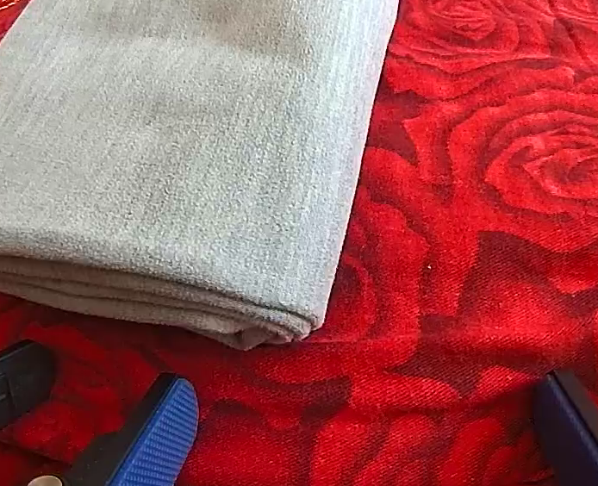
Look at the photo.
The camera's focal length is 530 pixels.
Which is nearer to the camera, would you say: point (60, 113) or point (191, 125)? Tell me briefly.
Point (191, 125) is the nearer one.
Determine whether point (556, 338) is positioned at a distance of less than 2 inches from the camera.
No.
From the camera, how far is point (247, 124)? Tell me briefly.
The depth is 4.8 inches.
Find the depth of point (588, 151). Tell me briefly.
Roughly 5.2 inches from the viewpoint.
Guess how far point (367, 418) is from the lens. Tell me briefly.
About 4.2 inches from the camera.
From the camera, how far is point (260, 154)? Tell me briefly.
Looks like 4.6 inches.
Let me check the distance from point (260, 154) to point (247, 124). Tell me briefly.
I get 0.4 inches.
